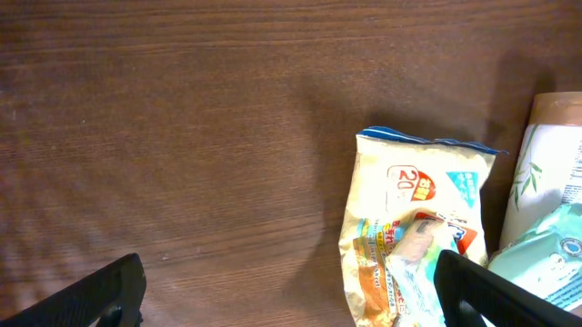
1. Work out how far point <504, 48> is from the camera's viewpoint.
Roughly 25.1 centimeters
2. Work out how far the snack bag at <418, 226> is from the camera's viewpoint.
Roughly 21.5 centimeters
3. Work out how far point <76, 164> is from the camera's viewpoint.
Roughly 22.4 centimeters
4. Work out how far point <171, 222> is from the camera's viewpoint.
Roughly 23.8 centimeters
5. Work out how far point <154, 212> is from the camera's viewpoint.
Roughly 23.5 centimeters
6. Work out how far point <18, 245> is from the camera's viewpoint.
Roughly 22.7 centimeters
